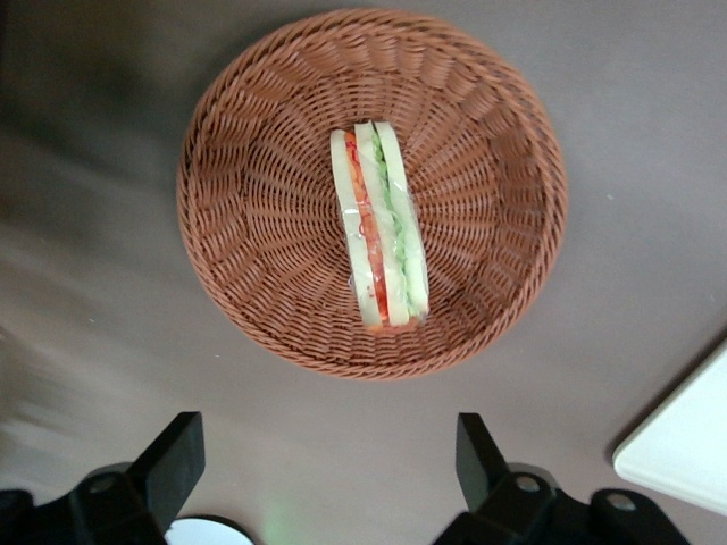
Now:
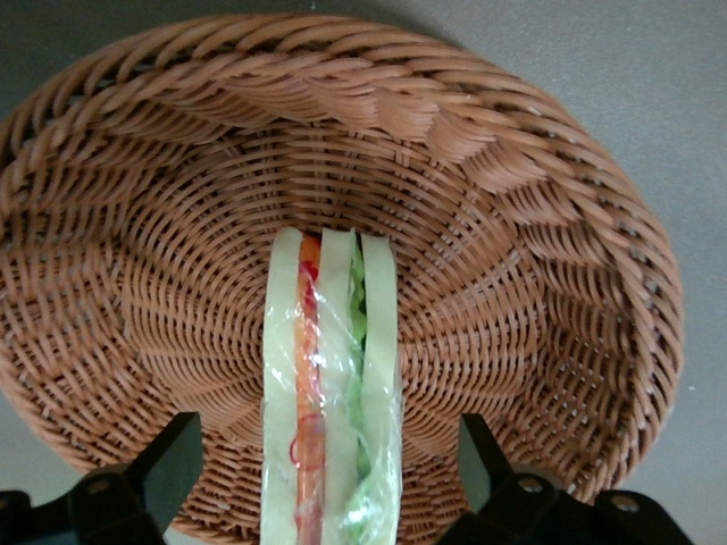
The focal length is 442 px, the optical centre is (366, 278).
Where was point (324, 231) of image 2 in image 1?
[355, 125]
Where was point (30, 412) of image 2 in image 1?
[210, 278]
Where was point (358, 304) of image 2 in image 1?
[380, 158]
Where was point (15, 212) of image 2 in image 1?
[203, 148]
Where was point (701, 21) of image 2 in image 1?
out of view
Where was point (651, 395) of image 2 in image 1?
[550, 170]
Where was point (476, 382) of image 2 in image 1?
[466, 215]
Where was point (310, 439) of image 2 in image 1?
[369, 225]
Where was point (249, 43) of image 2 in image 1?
[307, 30]
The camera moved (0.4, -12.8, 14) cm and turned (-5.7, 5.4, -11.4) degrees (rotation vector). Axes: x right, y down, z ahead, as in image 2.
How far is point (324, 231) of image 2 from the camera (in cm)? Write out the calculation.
Same point in image 1: (355, 125)
Lens distortion: small
Corrected for the turn = (355, 125) rotated by (5.7, -5.4, 11.4) degrees = (348, 70)
Parallax in y = 70 - 231 = -161 px
Pixels from centre = 70 - 278 = -208 px
Depth = (focal length * move down - pixels from centre * move ahead) / parallax = (442 * (-12.8) - (-208) * 14) / (-161) = (-5657.6 - (-2912)) / (-161) = -2745.6 / (-161) = 17.1 cm
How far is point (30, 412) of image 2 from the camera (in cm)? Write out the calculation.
Same point in image 1: (210, 278)
Lens distortion: small
Corrected for the turn = (210, 278) rotated by (5.7, -5.4, 11.4) degrees = (168, 197)
Parallax in y = 197 - 412 = -215 px
Pixels from centre = 197 - 278 = -81 px
Depth = (focal length * move down - pixels from centre * move ahead) / parallax = (442 * (-12.8) - (-81) * 14) / (-215) = (-5657.6 - (-1134)) / (-215) = -4523.6 / (-215) = 21.0 cm
